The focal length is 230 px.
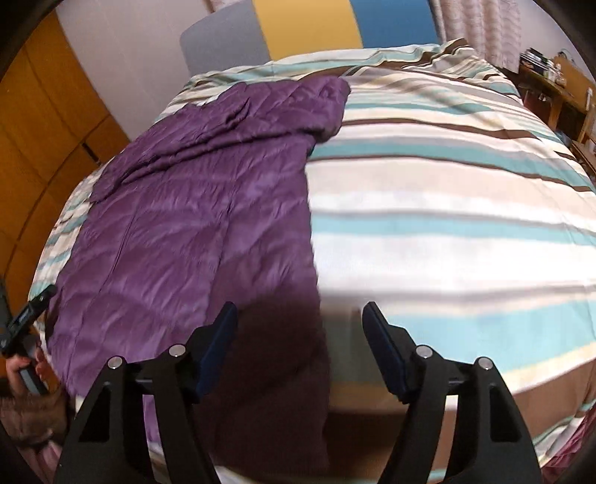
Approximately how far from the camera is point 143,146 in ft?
1.285

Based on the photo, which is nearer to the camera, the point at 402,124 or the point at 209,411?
the point at 209,411

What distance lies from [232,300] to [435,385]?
0.134 m

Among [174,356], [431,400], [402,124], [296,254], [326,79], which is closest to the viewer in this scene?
[431,400]

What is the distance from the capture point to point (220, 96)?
15.95 inches

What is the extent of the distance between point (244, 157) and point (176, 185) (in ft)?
0.303

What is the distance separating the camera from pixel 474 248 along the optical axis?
141 millimetres

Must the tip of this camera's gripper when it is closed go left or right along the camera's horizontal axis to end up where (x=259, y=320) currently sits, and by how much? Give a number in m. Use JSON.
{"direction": "left", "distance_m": 0.025}

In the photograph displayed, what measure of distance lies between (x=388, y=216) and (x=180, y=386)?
18.0cm

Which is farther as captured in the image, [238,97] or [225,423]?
[238,97]

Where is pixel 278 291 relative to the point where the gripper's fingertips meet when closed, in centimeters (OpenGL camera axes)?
(-1.4, 0.8, -2.3)

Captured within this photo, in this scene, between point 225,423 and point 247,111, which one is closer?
point 225,423

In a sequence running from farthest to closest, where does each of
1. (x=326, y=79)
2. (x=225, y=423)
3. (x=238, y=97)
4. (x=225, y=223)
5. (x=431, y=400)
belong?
1. (x=238, y=97)
2. (x=326, y=79)
3. (x=225, y=223)
4. (x=225, y=423)
5. (x=431, y=400)

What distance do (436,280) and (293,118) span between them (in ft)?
0.824

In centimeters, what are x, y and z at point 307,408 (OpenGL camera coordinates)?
(0.6, -8.7, -10.3)

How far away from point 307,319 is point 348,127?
0.818ft

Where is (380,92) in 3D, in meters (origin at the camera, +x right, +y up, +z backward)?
(0.143, 0.269, -0.306)

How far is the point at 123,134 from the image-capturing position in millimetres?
1256

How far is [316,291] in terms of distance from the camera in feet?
0.496

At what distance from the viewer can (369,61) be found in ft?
2.113

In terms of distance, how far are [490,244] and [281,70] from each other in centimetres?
90.9

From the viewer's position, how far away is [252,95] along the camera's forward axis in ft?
1.174

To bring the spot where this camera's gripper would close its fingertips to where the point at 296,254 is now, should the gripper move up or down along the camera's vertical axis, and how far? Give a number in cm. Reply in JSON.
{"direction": "up", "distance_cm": 3.3}

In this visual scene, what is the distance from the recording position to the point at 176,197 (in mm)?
240

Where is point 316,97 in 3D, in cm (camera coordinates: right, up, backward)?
(2.8, 22.4, -28.6)

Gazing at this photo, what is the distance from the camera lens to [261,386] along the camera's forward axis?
113mm

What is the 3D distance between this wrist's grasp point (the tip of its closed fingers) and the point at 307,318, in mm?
14
